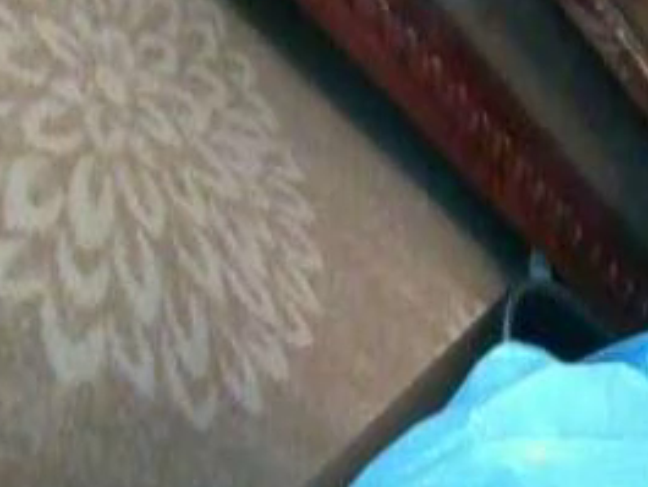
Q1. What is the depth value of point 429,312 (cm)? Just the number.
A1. 83.9

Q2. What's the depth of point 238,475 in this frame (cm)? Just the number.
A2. 52.4

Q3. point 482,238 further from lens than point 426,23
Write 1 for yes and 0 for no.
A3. 1

